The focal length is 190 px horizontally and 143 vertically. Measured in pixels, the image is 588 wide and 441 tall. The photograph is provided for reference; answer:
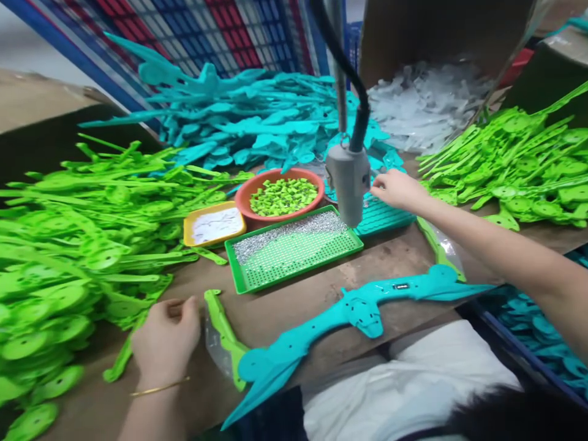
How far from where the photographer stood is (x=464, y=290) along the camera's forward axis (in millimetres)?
248

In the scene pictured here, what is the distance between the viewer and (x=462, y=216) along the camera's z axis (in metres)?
0.22

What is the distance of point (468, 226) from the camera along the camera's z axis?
20.8 cm

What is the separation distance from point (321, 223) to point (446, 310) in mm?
309

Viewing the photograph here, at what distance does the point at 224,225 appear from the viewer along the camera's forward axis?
1.606 ft

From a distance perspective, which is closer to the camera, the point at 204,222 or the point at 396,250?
the point at 396,250

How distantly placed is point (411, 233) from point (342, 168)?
0.29m

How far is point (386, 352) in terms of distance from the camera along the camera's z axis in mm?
412

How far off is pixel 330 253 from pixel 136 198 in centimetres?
45.7

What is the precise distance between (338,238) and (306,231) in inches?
2.89

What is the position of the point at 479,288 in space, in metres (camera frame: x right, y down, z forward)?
(0.290, 0.145, 0.243)

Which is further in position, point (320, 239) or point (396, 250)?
point (320, 239)

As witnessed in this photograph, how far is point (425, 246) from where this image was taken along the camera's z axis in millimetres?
336

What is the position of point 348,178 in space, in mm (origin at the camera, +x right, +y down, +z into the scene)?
(54, -56, 186)

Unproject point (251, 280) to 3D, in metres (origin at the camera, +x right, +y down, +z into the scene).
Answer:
(-0.076, 0.151, 0.406)

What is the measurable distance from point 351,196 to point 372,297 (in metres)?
0.23

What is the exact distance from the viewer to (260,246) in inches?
17.45

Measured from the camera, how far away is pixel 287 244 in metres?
0.43

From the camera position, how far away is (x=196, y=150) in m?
0.61

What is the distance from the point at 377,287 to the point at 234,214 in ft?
1.23

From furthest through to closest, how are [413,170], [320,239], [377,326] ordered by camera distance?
1. [413,170]
2. [320,239]
3. [377,326]

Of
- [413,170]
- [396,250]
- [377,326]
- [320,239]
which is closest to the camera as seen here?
[377,326]
